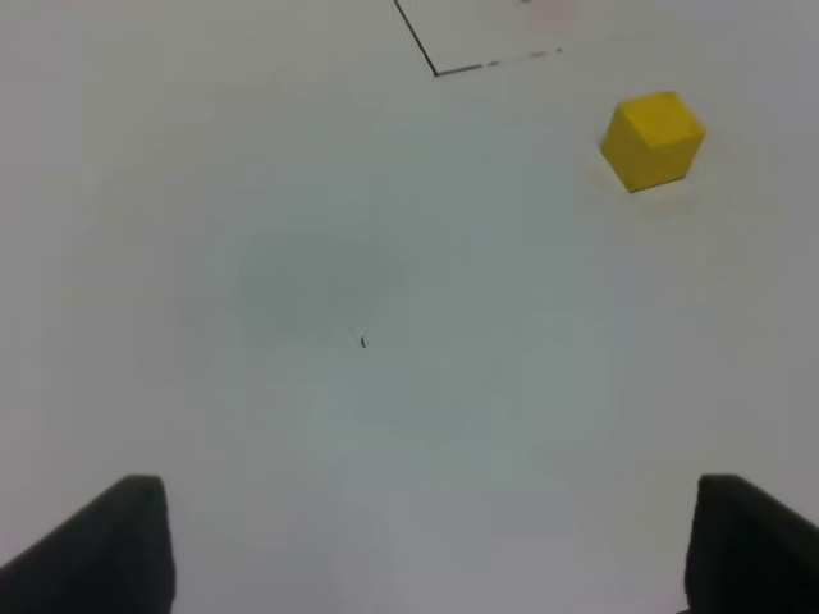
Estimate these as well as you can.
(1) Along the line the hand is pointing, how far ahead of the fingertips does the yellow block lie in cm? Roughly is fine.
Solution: 35
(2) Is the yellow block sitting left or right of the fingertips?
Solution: right
